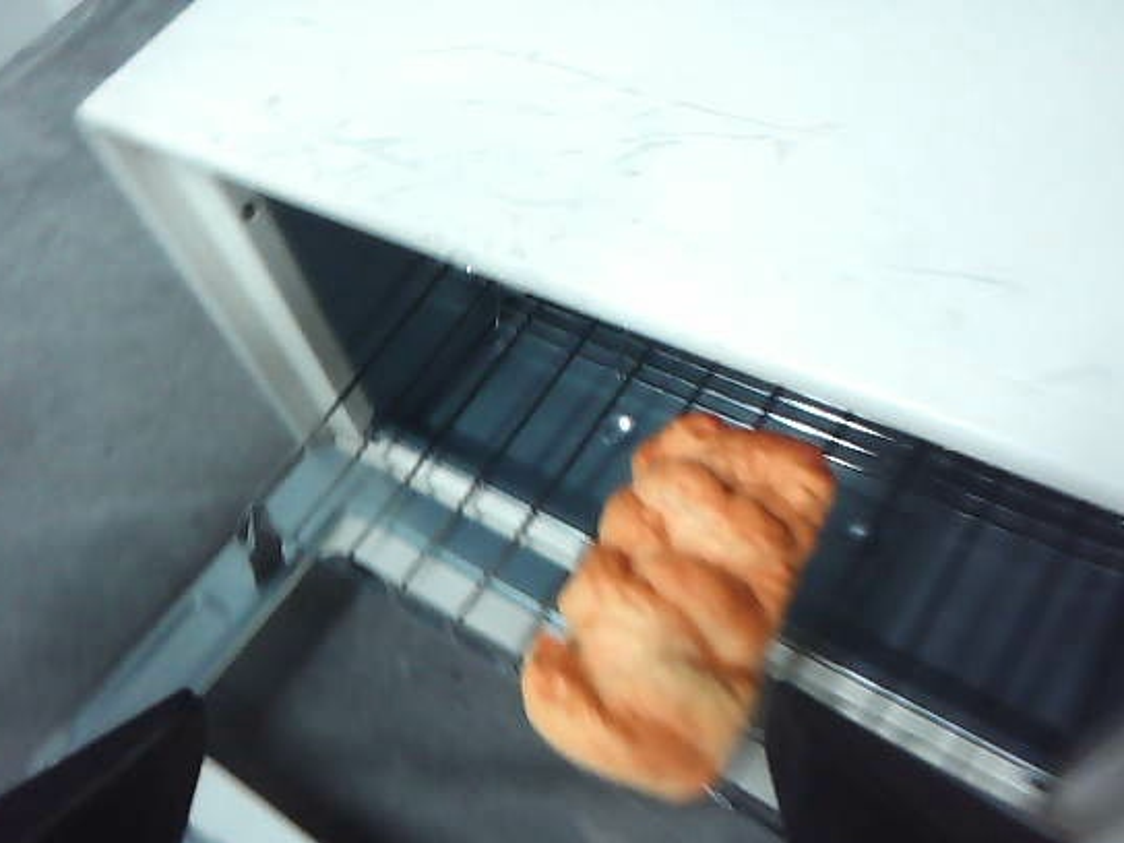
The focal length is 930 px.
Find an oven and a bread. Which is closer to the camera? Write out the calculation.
Oven: at (482, 242), depth ≈ 18.8 cm
Bread: at (676, 600), depth ≈ 22.9 cm
Depths: 18.8 < 22.9
Answer: oven
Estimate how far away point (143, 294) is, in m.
0.51
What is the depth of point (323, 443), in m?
0.37
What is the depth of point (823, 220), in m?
0.17
